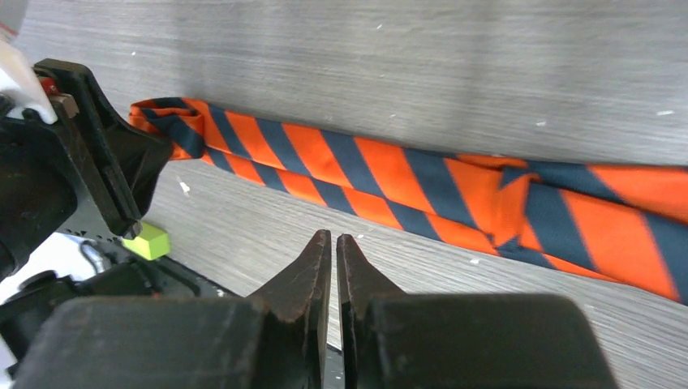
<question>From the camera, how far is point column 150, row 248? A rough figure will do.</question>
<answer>37 cm</answer>
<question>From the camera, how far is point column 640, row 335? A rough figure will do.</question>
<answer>18 cm</answer>
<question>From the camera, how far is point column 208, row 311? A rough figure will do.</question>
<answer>3 cm</answer>
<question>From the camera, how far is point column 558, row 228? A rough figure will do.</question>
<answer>17 cm</answer>
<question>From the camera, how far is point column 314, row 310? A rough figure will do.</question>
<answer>8 cm</answer>
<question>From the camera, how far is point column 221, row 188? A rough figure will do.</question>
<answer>31 cm</answer>
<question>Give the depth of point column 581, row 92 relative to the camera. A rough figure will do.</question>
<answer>16 cm</answer>
